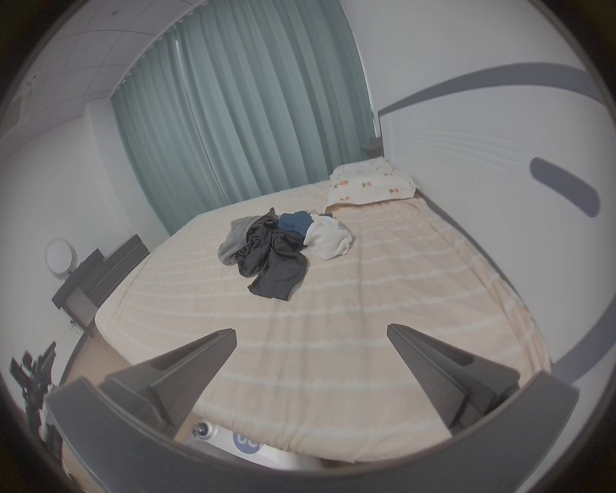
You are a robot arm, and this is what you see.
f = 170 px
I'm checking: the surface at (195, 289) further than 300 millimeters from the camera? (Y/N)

Y

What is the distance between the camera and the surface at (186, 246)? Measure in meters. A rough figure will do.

~0.96 meters

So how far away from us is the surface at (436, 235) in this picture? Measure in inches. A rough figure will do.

~17 inches

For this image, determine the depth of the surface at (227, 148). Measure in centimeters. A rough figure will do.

~148 centimeters

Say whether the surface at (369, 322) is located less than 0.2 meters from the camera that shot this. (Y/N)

N

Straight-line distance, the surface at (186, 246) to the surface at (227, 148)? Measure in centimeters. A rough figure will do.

~115 centimeters

